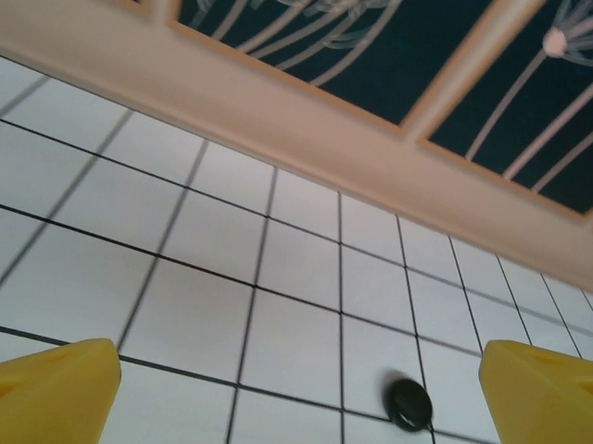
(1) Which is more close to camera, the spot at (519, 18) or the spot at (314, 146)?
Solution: The spot at (519, 18) is nearer the lens.
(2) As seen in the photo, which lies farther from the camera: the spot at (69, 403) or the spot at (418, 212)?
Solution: It's the spot at (418, 212).
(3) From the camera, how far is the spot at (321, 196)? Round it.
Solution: Approximately 51 centimeters.
